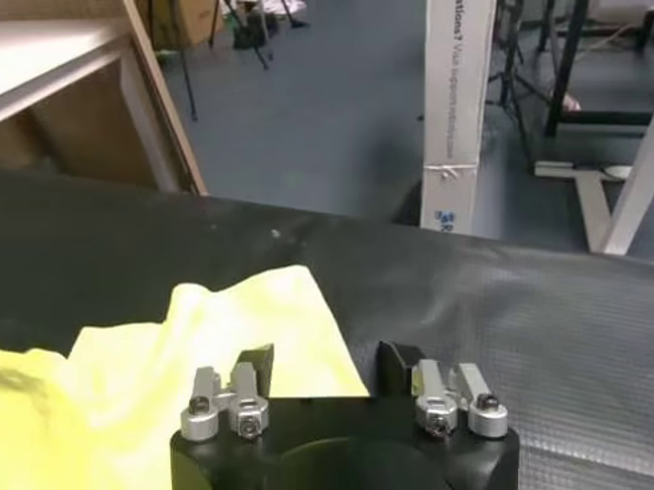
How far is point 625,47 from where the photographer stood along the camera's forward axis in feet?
8.296

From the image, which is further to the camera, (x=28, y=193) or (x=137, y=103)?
(x=137, y=103)

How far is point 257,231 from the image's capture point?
0.317m

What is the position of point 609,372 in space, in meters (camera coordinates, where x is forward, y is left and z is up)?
(0.208, -0.132, -0.059)

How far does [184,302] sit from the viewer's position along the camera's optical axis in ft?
0.779

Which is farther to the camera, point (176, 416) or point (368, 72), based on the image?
point (368, 72)

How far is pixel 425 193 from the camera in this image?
102.1cm

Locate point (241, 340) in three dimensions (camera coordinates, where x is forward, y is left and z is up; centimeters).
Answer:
(23.9, 4.7, -5.2)

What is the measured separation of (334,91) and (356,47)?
738mm

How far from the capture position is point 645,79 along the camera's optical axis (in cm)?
221.0

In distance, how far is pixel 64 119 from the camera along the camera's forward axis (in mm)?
1358

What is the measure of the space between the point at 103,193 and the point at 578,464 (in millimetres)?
386

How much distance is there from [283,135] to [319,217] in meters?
1.970

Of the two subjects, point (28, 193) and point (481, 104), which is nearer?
point (28, 193)

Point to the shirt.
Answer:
(239,313)

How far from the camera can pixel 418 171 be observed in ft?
6.012

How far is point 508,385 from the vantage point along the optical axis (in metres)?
0.208

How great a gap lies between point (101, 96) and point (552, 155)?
160.9 centimetres
